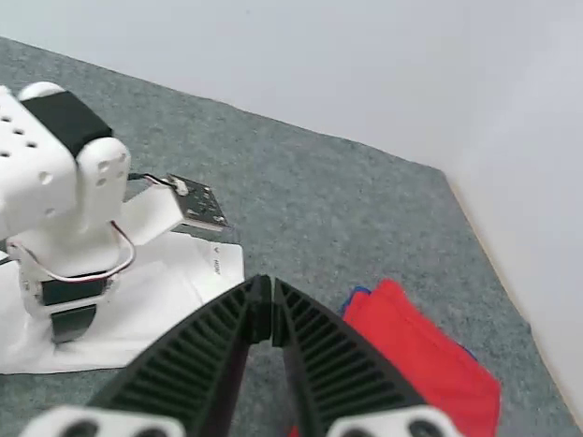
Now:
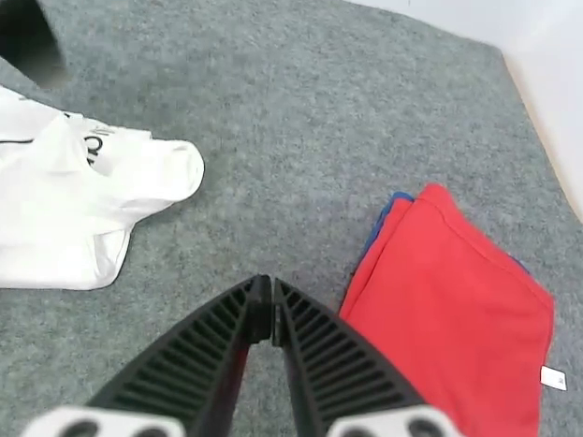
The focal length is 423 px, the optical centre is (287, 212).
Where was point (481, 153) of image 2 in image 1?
[430, 256]
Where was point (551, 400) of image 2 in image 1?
out of view
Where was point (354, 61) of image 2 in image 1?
[319, 178]
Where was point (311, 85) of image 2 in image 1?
[283, 197]
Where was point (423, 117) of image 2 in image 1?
[379, 225]
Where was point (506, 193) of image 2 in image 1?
[454, 290]
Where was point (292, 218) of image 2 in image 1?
hidden
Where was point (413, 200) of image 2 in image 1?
[370, 293]
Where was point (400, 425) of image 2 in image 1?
on the gripper
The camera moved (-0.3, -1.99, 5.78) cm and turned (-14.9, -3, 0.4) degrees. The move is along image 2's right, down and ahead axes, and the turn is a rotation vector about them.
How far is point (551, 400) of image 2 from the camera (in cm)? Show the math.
Match in image 1: out of view, so can't triangulate
Depth ≈ 34.1 cm
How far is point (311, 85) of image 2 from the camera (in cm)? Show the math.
Match in image 1: (283, 197)
Lens distortion: small
Corrected for the turn = (283, 197) rotated by (14.9, 3, -0.4) degrees = (305, 83)
Parallax in x = 305 - 311 = -6 px, too small to triangulate
Depth ≈ 43.0 cm
